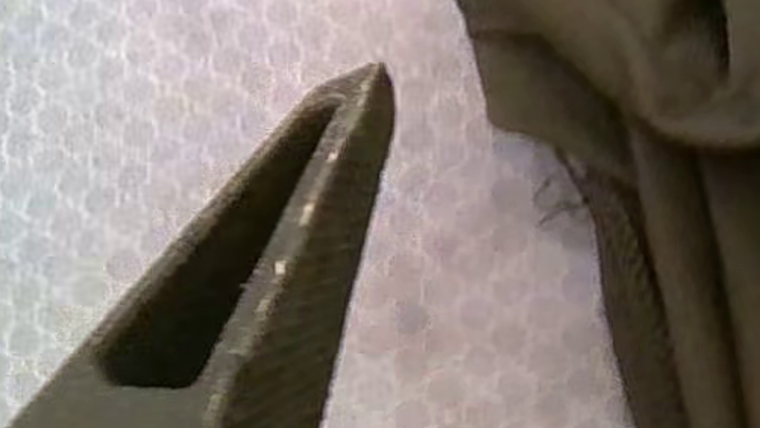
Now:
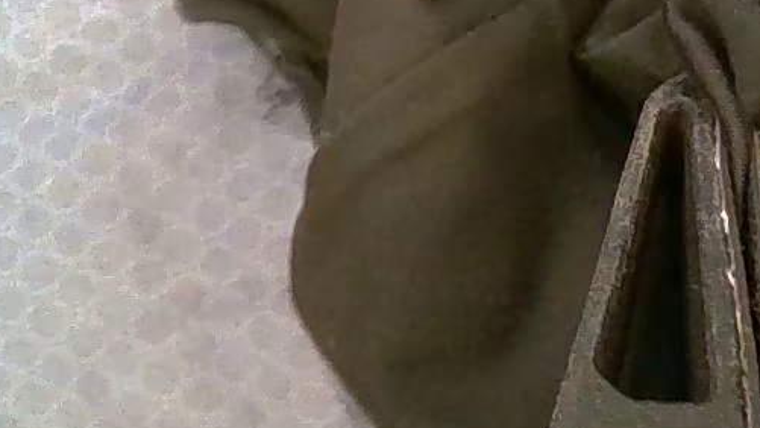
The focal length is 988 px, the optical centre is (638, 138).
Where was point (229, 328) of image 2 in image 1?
out of view
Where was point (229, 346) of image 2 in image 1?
out of view
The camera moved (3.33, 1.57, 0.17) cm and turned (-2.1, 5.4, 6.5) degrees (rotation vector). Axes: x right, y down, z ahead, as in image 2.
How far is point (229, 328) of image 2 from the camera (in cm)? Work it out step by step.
Same point in image 1: out of view, so can't triangulate
Depth by eye ≈ 17.0 cm
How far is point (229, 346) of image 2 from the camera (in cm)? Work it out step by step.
Same point in image 1: out of view, so can't triangulate
Depth by eye ≈ 17.0 cm
